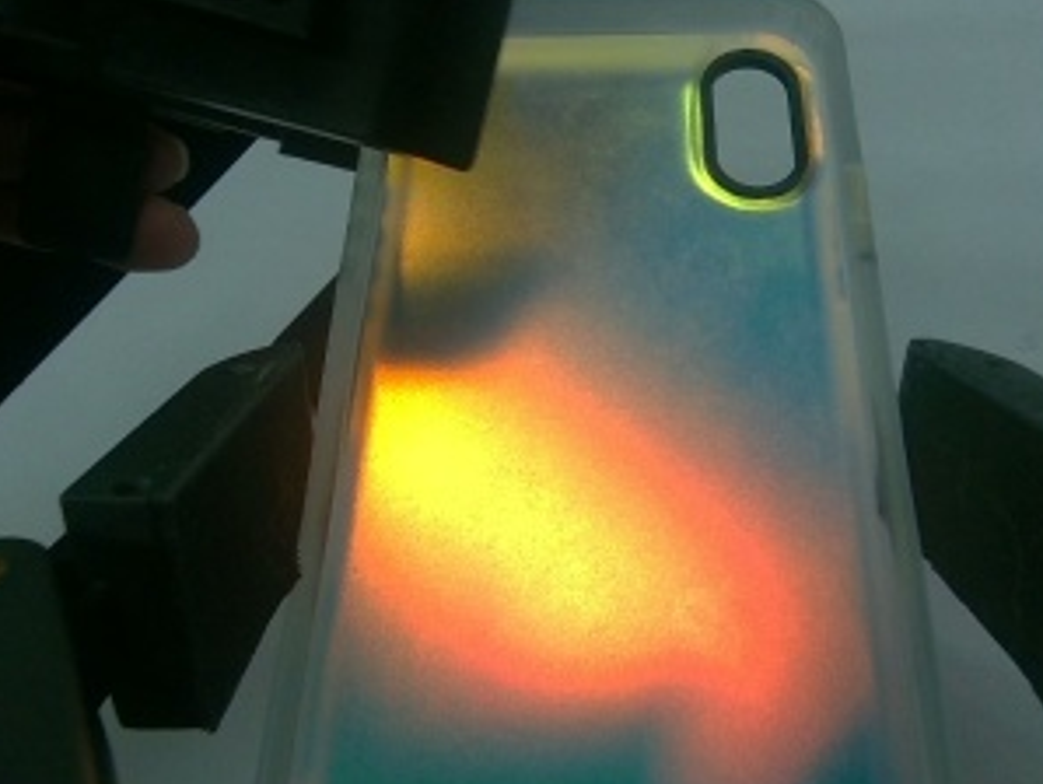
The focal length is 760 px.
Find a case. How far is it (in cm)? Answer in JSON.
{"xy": [607, 638], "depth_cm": 7.7}
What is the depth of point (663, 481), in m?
0.09
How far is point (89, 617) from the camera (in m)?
0.07
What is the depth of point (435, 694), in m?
0.07
